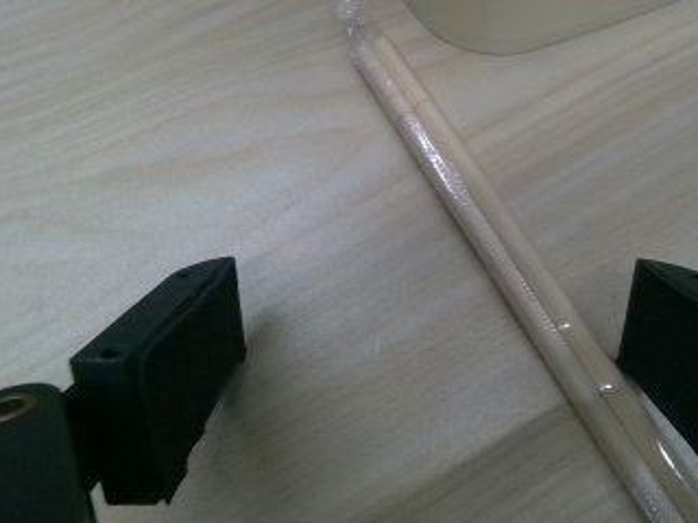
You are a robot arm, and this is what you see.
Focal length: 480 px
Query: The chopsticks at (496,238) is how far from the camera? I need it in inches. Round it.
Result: 4in
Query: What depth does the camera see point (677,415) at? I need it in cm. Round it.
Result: 7cm
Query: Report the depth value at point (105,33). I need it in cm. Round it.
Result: 14cm
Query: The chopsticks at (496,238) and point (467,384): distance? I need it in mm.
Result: 35mm
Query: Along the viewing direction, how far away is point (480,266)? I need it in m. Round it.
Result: 0.11m
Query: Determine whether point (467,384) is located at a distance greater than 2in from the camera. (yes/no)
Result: yes
